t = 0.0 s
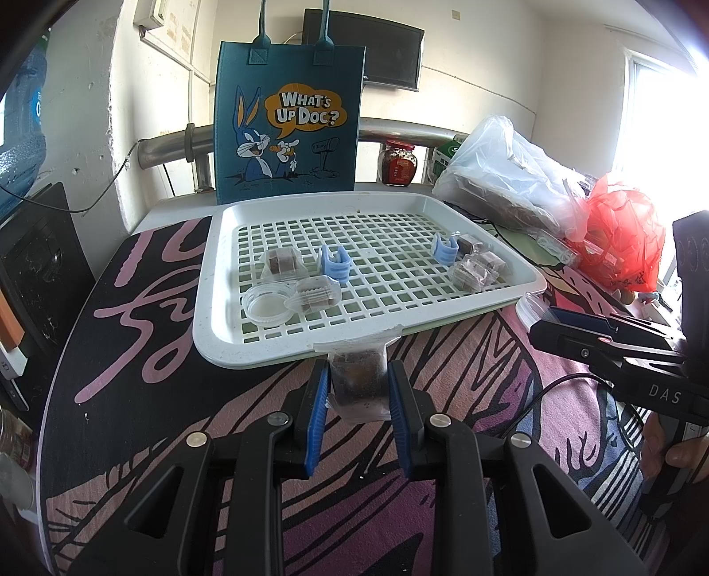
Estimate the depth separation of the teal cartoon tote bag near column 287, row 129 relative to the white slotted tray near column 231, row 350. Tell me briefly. It's 25.6 cm deeper.
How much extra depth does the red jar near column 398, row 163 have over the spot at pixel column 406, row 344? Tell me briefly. My estimate is 32.8 cm.
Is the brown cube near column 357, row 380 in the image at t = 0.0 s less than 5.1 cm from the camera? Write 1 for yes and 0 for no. 0
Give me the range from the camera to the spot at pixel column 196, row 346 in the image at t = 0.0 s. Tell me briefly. I'd say 13.6 cm.
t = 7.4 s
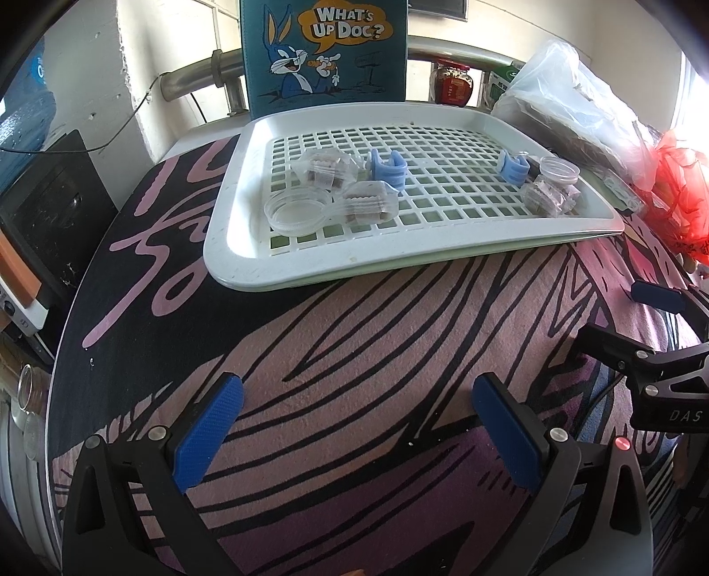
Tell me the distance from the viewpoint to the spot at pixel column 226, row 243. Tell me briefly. Approximately 11.5 cm.
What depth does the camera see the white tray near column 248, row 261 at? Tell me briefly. Depth: 10.8 cm.
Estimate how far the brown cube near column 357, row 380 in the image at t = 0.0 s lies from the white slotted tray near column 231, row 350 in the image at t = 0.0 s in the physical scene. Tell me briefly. Estimated: 7.3 cm.
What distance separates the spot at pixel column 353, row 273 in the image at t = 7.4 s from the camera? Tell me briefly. 11.0 cm from the camera.
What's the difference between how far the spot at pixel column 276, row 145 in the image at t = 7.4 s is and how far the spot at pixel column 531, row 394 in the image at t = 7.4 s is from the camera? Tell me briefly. Roughly 13.8 cm farther from the camera.
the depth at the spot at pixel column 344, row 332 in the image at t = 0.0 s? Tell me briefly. It's roughly 15.3 cm from the lens.
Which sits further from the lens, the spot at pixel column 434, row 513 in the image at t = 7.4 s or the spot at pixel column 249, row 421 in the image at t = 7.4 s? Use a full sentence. The spot at pixel column 249, row 421 in the image at t = 7.4 s is more distant.
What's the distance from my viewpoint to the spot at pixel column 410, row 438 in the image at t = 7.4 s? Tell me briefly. It's roughly 9.9 cm from the lens.
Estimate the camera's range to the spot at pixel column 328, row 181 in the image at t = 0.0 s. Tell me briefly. 46.5 cm, roughly.
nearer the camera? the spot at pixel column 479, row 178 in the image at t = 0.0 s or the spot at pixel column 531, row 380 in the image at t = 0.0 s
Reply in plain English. The spot at pixel column 531, row 380 in the image at t = 0.0 s, I think.
